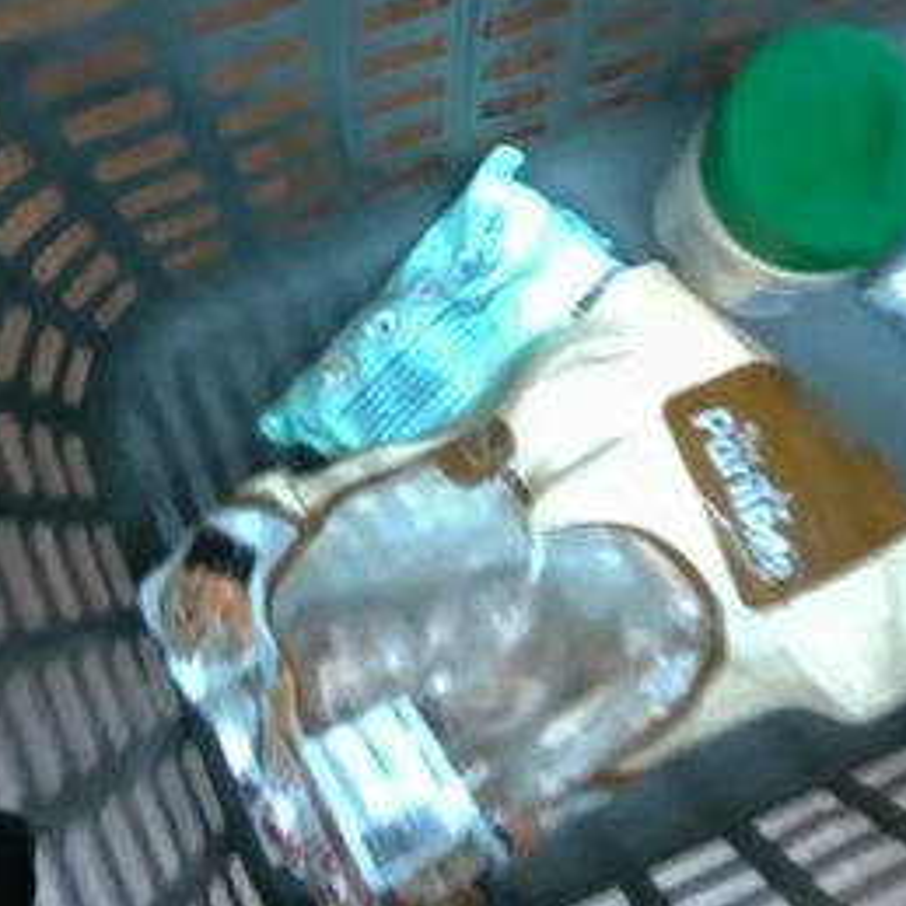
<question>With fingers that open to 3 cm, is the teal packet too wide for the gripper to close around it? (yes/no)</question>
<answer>yes</answer>
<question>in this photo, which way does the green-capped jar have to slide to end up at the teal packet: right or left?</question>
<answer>left</answer>
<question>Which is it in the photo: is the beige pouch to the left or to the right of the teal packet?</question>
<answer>right</answer>
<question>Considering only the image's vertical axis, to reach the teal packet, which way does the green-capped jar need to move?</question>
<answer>down</answer>
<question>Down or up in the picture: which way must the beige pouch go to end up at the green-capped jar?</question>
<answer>up</answer>
